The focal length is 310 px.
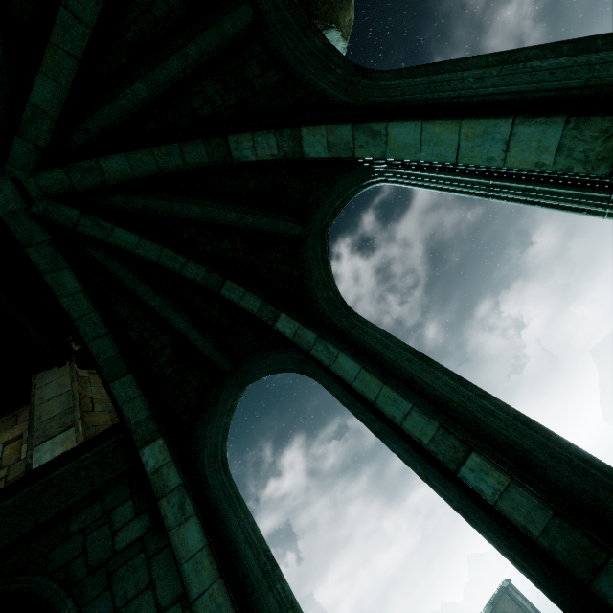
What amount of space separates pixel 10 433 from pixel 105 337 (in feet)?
10.1

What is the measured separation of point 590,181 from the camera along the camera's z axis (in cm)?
250

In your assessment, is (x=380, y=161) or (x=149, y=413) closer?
(x=380, y=161)

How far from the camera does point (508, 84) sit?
8.82 feet

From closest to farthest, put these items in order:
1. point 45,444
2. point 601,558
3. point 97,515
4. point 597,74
point 597,74, point 601,558, point 97,515, point 45,444

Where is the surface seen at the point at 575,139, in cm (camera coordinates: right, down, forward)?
(206, -128, 235)

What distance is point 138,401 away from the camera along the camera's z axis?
536 cm

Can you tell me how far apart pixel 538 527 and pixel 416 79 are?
15.2 feet

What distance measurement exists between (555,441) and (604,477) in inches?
17.0

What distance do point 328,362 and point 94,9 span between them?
5.55 metres

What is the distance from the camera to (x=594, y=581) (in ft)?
8.39

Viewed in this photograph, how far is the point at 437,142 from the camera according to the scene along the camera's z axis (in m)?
3.20

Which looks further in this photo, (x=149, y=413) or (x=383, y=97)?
(x=149, y=413)

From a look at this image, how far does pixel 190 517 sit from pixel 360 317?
12.8 ft

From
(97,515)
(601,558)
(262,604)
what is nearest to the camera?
(601,558)

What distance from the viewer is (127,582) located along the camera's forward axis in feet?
12.8

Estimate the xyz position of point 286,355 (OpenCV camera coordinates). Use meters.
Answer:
(-0.37, 0.93, 5.79)

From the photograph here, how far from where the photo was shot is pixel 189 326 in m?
6.25

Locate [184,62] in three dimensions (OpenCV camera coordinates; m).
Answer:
(-1.80, -3.59, 4.51)

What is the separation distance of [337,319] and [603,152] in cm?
379

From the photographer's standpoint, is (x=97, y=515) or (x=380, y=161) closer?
(x=380, y=161)

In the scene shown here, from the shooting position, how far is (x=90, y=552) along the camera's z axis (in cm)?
424

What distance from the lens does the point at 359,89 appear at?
3.90m
